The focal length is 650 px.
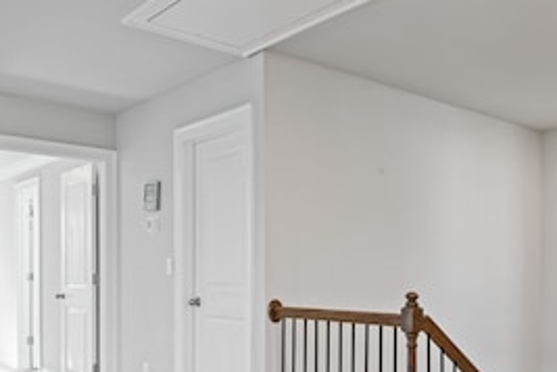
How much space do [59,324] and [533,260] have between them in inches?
178

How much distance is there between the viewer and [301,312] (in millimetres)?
3557

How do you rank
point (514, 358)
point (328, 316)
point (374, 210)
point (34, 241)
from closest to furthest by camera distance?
point (328, 316) → point (374, 210) → point (514, 358) → point (34, 241)

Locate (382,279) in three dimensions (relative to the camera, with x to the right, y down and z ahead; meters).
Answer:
(0.71, 0.63, 4.36)

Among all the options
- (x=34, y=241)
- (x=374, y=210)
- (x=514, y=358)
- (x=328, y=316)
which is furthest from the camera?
(x=34, y=241)

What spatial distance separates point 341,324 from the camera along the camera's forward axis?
145 inches

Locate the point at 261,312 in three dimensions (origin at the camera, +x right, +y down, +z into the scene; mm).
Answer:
(-87, 736, 3792)

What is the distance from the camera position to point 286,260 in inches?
153

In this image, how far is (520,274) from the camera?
5.38 m

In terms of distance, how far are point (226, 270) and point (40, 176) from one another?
12.7 ft

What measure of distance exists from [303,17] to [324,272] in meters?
1.53

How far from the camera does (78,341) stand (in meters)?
6.03

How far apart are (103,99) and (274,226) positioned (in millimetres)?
2017

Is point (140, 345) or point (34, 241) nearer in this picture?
point (140, 345)

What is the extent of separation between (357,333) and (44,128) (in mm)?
2825

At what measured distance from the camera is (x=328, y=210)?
411 cm

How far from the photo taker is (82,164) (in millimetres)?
6081

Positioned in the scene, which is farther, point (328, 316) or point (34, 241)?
point (34, 241)

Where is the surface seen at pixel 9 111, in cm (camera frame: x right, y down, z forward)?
(-185, -48, 520)

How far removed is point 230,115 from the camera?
166 inches

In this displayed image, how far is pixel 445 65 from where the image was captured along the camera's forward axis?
405 cm

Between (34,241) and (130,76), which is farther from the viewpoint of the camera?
(34,241)

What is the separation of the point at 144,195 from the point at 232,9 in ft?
7.15
